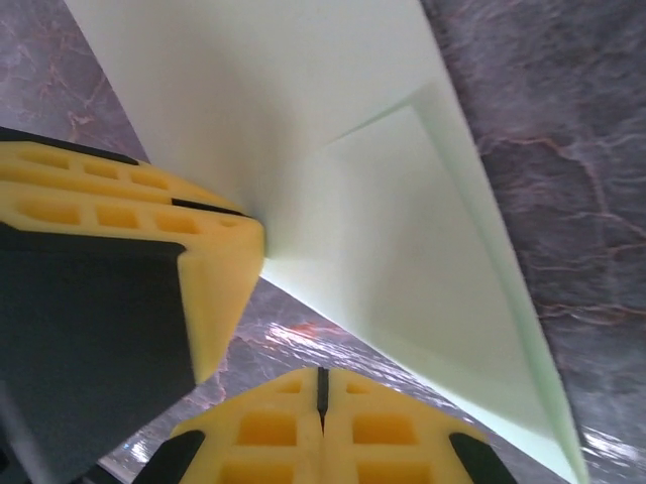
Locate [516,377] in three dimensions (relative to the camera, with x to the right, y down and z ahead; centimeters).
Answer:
(4.4, 3.2, 9.1)

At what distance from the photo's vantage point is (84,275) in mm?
62

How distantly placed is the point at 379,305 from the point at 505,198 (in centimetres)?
4.2

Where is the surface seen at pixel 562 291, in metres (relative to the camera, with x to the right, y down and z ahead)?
(0.047, 0.011, 0.078)

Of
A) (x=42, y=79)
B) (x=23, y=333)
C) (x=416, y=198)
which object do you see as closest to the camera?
(x=23, y=333)

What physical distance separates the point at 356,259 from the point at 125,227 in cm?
5.4

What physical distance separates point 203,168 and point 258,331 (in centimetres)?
5.6

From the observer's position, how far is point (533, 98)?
68 mm

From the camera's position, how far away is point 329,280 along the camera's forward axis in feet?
0.35

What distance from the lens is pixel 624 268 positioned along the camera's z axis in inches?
2.81

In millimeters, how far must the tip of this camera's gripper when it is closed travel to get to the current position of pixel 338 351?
25

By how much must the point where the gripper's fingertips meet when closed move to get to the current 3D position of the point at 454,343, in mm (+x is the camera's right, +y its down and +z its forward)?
(31, -10, 3)

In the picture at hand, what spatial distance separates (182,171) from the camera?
0.394ft

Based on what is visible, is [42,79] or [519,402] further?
[42,79]

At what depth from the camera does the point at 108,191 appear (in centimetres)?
9.1

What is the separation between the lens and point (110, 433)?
0.08 meters

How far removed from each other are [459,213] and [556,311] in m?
0.03

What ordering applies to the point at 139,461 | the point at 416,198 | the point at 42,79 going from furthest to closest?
the point at 139,461, the point at 42,79, the point at 416,198

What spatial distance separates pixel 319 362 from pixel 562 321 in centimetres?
7.1

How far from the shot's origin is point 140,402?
80 mm

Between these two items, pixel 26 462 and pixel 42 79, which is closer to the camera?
pixel 26 462

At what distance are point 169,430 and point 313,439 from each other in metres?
0.18

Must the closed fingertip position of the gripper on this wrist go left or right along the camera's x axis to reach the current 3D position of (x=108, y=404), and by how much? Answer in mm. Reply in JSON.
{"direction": "left", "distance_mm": 43}

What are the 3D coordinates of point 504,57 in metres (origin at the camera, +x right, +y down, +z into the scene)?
(0.031, -0.031, 0.067)

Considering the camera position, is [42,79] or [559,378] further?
[42,79]

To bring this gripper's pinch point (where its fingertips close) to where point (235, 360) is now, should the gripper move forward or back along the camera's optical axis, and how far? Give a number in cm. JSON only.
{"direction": "forward", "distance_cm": 5.4}

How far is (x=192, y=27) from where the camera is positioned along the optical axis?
0.318ft
